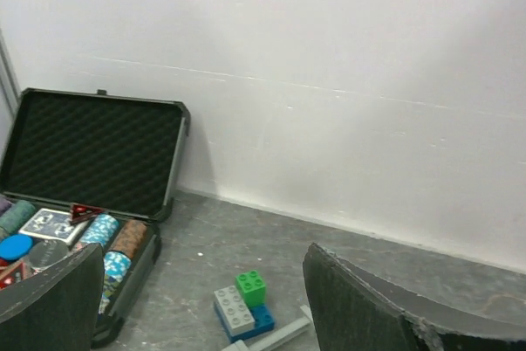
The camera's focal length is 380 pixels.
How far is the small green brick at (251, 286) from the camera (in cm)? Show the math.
Physical size ≈ 4.7 cm
Endpoints: (245, 274), (260, 304)
Apparent size = √((260 - 245)² + (304 - 274)²) = 34 px
Depth = focal length × physical size / apparent size = 380 × 4.7 / 34 = 52.5 cm
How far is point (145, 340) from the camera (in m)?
0.51
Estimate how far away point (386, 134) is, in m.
0.58
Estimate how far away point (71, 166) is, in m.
0.68
